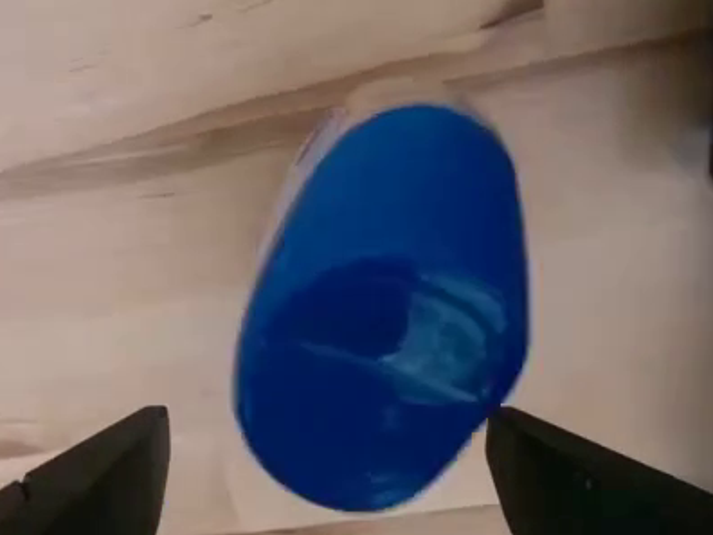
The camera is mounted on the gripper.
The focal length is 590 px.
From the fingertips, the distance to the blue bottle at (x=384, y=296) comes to 3.7 centimetres.
